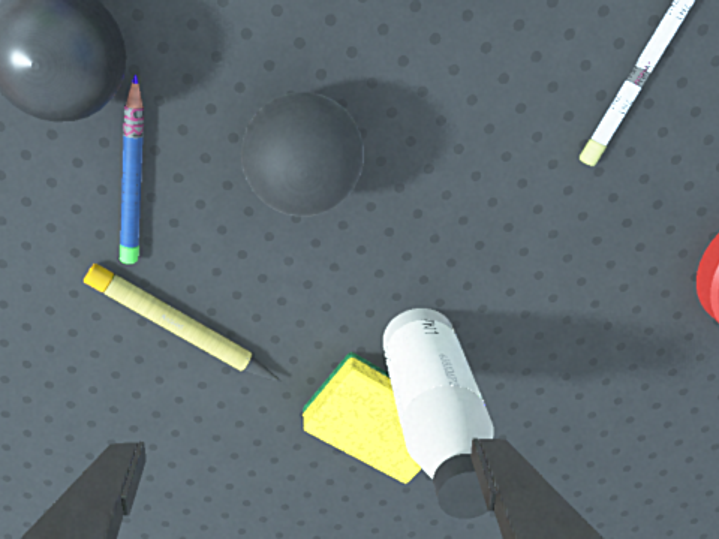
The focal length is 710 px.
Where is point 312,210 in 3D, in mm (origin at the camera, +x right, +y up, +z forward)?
(-25, 31, 366)

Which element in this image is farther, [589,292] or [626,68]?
[589,292]

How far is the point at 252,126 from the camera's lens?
358mm

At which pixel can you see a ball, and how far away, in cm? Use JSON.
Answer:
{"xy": [54, 56], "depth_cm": 31.1}

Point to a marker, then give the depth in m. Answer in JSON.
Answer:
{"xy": [174, 321], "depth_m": 0.436}

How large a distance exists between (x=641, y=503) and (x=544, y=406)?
13.0 cm

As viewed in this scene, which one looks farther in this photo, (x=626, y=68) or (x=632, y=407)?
(x=632, y=407)

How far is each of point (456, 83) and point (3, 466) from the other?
1.322 ft

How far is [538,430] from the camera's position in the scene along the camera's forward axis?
517 mm

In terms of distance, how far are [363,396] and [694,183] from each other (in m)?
0.241

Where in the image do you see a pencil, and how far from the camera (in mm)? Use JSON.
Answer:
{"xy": [635, 81], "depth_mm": 401}

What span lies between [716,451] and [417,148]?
0.332 meters

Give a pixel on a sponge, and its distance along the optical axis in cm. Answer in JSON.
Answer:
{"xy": [361, 416], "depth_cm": 46.7}

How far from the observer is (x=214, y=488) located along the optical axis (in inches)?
20.27

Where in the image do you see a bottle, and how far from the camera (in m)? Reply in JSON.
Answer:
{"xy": [438, 406], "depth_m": 0.373}

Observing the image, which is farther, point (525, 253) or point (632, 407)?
point (632, 407)

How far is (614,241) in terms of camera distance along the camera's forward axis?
1.492ft

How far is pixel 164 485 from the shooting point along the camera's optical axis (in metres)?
0.509

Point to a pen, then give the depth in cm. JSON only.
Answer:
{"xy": [132, 174], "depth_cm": 39.4}

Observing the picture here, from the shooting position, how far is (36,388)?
0.463 metres

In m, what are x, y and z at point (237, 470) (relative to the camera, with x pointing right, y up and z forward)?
(-0.089, -0.146, 0.509)

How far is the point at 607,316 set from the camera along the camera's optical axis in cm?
47.9

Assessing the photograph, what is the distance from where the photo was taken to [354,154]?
359 millimetres
